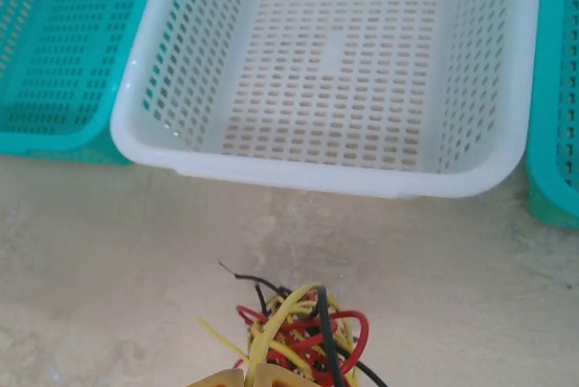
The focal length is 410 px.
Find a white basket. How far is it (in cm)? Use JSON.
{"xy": [390, 93], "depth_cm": 35.9}
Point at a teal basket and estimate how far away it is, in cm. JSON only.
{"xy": [19, 67], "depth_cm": 48.0}
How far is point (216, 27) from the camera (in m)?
0.383
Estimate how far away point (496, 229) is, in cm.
31.3
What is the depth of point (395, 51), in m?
0.370
